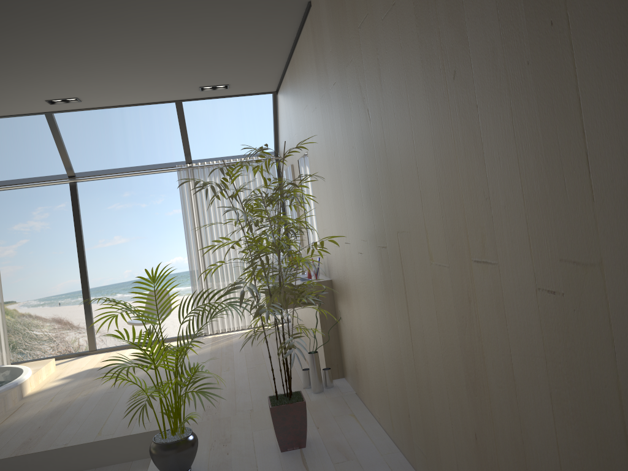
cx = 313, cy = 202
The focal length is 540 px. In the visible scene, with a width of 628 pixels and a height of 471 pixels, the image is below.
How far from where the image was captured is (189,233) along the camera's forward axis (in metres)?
6.52

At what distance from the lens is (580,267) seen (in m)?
1.20

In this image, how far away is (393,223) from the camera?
2.51 metres

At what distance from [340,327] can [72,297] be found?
1359 cm

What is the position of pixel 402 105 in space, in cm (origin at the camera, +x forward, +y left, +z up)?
(219, -36, 40)

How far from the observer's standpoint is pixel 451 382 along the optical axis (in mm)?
2049

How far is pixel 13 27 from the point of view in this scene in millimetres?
3527

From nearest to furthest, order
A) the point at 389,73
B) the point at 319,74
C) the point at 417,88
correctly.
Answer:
the point at 417,88
the point at 389,73
the point at 319,74

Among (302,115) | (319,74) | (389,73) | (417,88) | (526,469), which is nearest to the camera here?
(526,469)

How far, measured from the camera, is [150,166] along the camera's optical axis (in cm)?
662

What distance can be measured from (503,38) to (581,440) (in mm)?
999

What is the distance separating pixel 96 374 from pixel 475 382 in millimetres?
4614

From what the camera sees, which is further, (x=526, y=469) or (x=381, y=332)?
(x=381, y=332)

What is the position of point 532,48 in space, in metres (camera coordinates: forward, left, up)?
(1.28, -0.51, 0.36)

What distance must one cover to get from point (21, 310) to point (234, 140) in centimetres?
765

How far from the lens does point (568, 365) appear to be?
1.29 meters

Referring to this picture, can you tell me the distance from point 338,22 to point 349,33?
0.75ft

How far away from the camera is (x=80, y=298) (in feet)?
51.4

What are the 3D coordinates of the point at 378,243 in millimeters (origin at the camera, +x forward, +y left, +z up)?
(2799, -334, -207)

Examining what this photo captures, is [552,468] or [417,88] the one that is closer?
[552,468]

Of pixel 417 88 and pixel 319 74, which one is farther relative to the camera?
pixel 319 74

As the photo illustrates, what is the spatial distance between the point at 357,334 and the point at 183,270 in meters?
13.7

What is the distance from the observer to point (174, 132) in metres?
16.7
